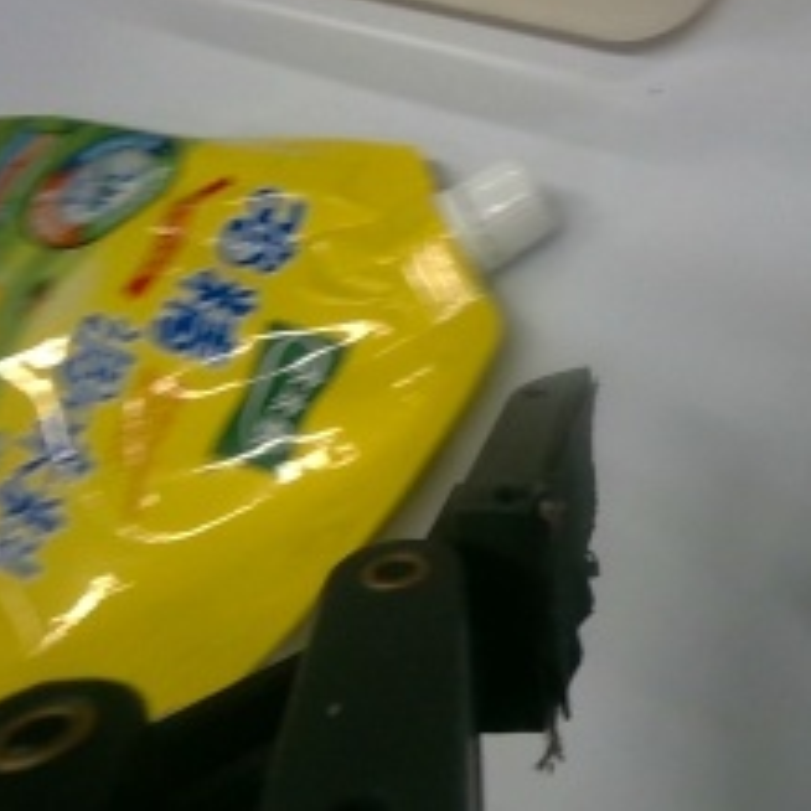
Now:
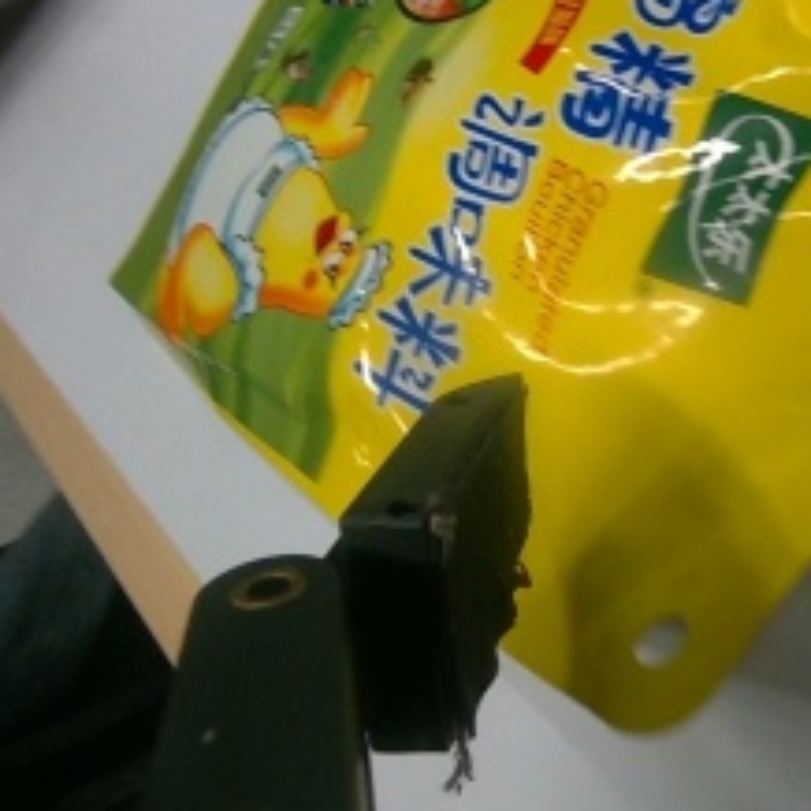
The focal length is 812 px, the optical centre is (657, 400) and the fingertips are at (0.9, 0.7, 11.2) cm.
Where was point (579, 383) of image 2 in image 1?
[161, 545]
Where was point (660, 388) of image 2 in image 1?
[222, 548]
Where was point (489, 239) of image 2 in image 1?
[87, 431]
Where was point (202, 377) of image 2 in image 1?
out of view
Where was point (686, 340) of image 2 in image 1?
[243, 508]
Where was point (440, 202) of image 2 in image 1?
[47, 401]
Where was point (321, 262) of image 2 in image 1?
out of view
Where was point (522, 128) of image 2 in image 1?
[122, 342]
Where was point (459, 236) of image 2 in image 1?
[62, 428]
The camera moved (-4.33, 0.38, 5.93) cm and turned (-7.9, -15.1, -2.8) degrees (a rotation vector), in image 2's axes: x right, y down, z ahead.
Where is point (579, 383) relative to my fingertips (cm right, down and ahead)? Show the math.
Match in image 1: (161, 545)
Lens distortion: small
Without the rotation = (161, 545) rotated by (7.9, 15.1, 2.8) degrees = (420, 405)
Disparity in x = 420 − 579 = -159 px
Pixels from centre = 420 − 657 = -237 px
Depth = (focal length × move right − pixels from centre × move ahead) ÷ disparity = (812 × (-4.33) − (-237) × 5.93) ÷ (-159) = (-3515.96 − (-1405.41)) ÷ (-159) = -2110.55 ÷ (-159) = 13.3 cm
Right of the camera = (x − centre x) × depth ÷ focal length = (579 − 657) × 13.3 ÷ 812 = -1.3 cm
Down from the camera = (y − centre y) × depth ÷ focal length = (383 − 400) × 13.3 ÷ 812 = -0.3 cm
Offset = (right, down, depth) − fingertips = (-1.3, -0.3, 13.3) − (0.9, 0.7, 11.2) = (-2.2, -1.0, 2.1) cm
Is that point where the fingertips would close? no
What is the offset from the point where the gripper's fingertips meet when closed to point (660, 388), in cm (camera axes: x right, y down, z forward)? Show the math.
Match in image 1: (222, 548)
Lens distortion: small
Without the rotation = (222, 548) rotated by (7.9, 15.1, 2.8) degrees = (469, 411)
Disparity in x = 469 − 660 = -191 px
Pixels from centre = 469 − 657 = -188 px
Depth = (focal length × move right − pixels from centre × move ahead) ÷ disparity = (812 × (-4.33) − (-188) × 5.93) ÷ (-191) = (-3515.96 − (-1114.84)) ÷ (-191) = -2401.12 ÷ (-191) = 12.6 cm
Right of the camera = (x − centre x) × depth ÷ focal length = (660 − 657) × 12.6 ÷ 812 = 0.0 cm
Down from the camera = (y − centre y) × depth ÷ focal length = (388 − 400) × 12.6 ÷ 812 = -0.2 cm
Offset = (right, down, depth) − fingertips = (0.0, -0.2, 12.6) − (0.9, 0.7, 11.2) = (-0.9, -0.9, 1.4) cm
Is that point where the fingertips would close? no
